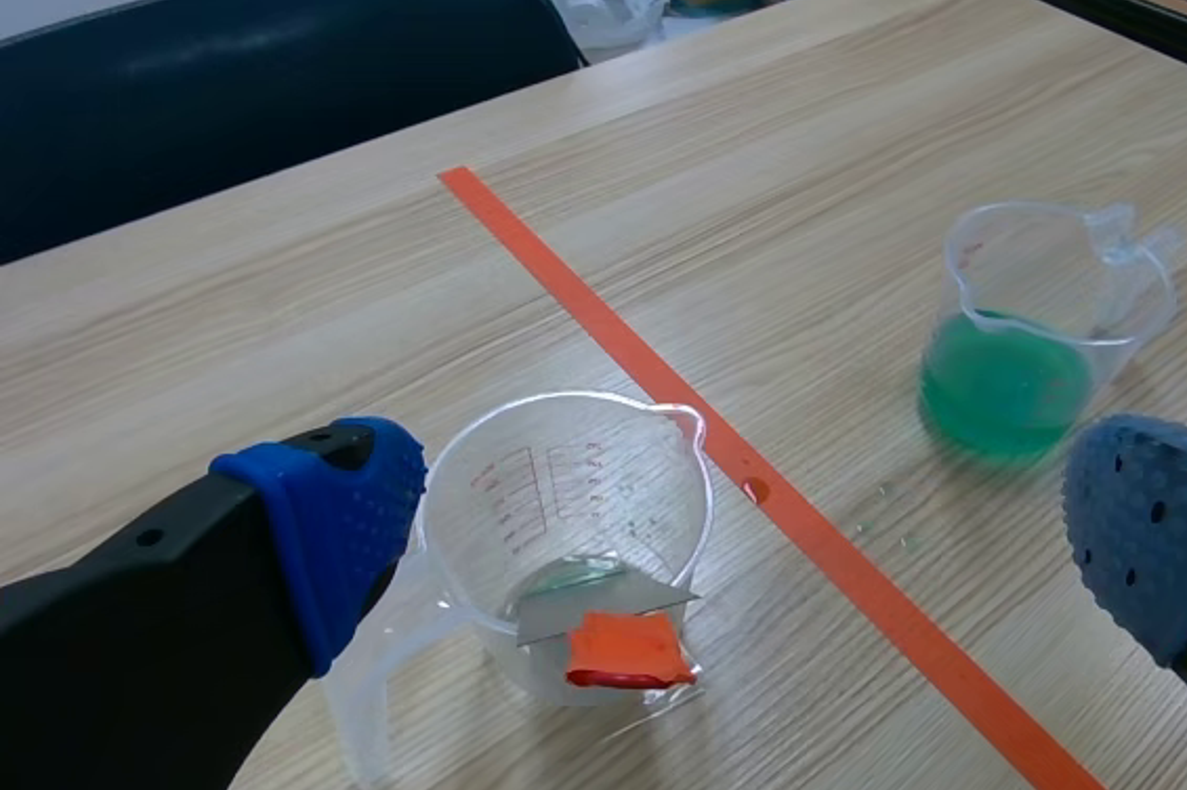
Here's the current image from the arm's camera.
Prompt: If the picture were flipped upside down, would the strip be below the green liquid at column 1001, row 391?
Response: no

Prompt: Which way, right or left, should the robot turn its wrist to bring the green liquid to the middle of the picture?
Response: right

